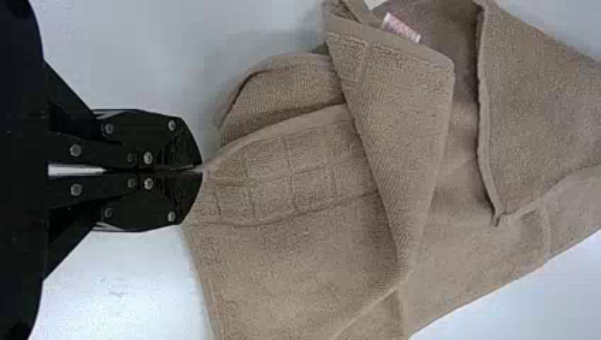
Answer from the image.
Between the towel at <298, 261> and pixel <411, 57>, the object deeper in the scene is the towel at <298, 261>.
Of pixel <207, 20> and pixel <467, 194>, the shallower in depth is pixel <207, 20>.
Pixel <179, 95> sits 212 millimeters from the camera.
